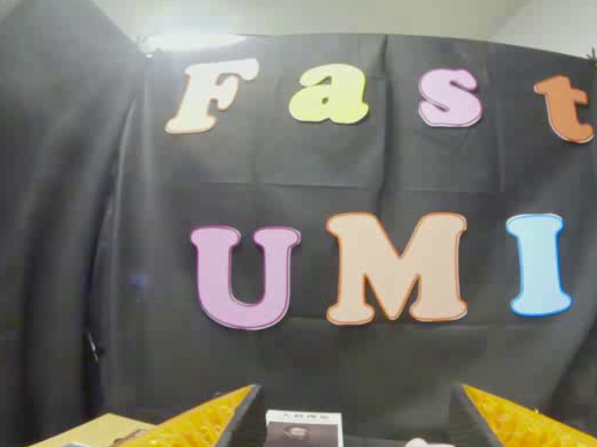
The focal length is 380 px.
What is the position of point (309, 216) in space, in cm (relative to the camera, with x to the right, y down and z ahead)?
(3.0, -2.3, 108.1)

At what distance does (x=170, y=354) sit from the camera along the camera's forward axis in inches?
40.90

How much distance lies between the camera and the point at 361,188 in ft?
3.543

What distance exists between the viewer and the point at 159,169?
4.007ft

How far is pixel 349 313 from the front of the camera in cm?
97.2

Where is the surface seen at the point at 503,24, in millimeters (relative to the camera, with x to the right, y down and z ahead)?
(1780, -2188, 2691)

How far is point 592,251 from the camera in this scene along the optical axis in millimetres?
874

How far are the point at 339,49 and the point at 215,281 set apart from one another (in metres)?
1.033

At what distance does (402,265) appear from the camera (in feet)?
3.220

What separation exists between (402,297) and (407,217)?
258 mm

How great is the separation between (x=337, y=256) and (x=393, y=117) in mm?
548

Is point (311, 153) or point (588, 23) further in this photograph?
point (588, 23)

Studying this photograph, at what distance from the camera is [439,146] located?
1.090 m

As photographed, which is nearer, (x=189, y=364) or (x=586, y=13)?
(x=189, y=364)

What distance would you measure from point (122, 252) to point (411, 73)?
3.880ft

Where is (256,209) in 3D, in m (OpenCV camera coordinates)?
(-0.126, -0.047, 1.120)

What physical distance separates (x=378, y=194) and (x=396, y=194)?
1.97 inches

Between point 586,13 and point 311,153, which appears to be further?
point 586,13

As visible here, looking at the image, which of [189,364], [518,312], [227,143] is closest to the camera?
[518,312]

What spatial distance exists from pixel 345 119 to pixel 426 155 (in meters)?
0.290

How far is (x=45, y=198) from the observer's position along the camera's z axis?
3.043ft

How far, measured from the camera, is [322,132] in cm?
116.7

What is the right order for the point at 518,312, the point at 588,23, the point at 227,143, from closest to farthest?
1. the point at 518,312
2. the point at 227,143
3. the point at 588,23
